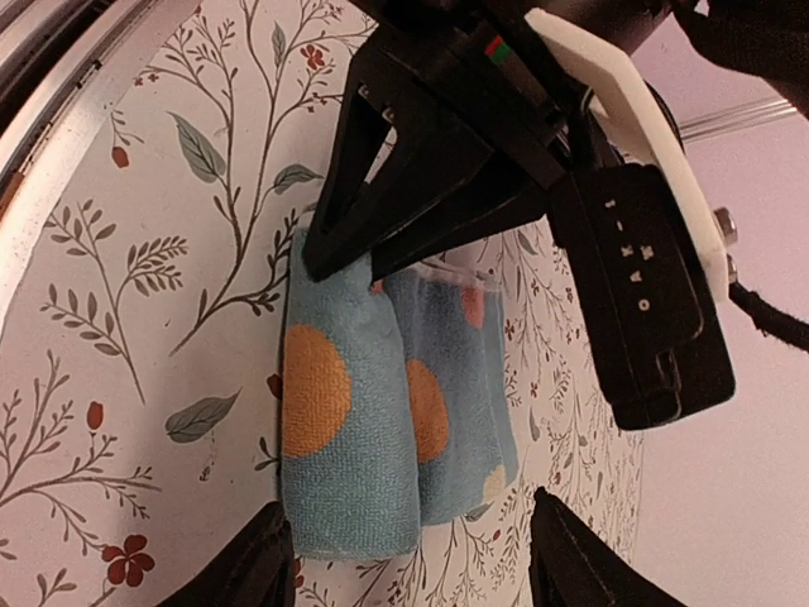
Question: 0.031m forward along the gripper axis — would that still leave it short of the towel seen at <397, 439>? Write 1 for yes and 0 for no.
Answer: 1

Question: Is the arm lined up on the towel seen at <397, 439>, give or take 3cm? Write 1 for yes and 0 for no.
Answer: 1

